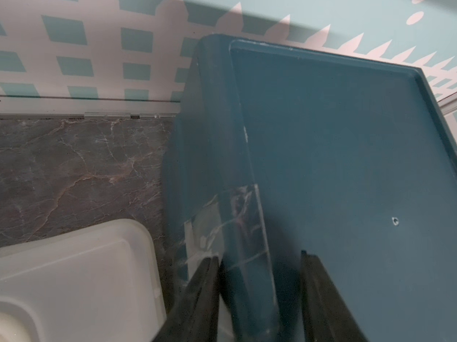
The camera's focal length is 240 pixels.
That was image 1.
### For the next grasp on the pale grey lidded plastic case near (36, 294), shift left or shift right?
left

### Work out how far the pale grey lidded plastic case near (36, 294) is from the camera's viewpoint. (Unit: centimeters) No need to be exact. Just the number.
13

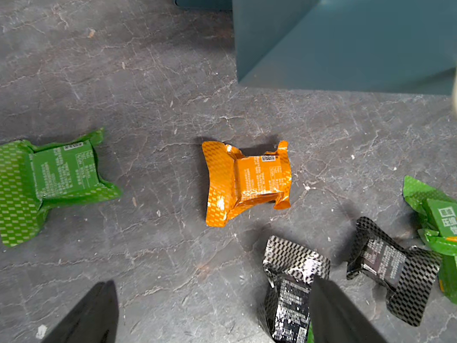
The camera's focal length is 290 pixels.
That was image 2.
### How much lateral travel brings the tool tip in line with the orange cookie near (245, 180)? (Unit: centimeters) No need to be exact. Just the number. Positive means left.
-3

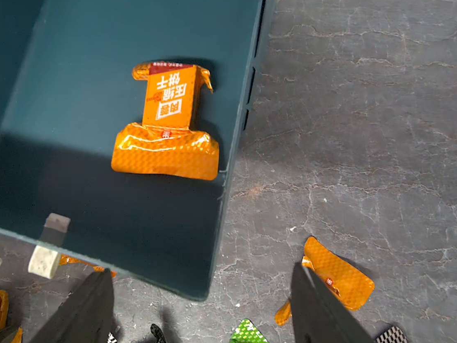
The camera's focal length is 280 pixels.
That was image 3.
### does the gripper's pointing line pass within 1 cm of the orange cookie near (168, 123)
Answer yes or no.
no

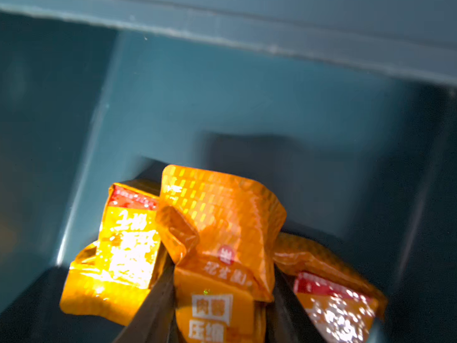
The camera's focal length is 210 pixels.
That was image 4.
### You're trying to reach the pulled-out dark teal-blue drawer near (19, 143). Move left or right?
left

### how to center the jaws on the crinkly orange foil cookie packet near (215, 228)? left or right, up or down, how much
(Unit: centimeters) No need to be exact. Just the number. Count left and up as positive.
0, 3

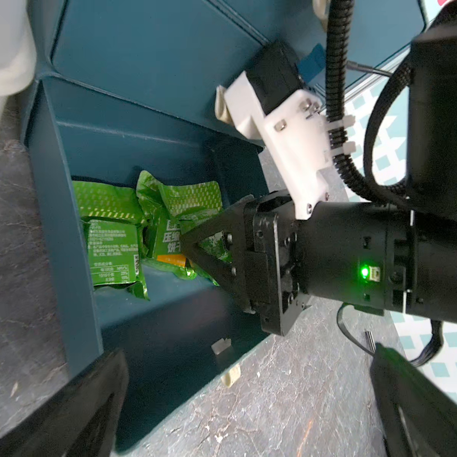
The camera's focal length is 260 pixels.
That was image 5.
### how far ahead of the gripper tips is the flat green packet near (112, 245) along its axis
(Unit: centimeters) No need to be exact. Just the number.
9

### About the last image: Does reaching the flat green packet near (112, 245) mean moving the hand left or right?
left

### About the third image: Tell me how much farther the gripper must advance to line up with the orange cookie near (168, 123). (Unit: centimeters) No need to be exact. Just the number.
10

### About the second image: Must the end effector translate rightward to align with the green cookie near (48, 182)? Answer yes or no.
no

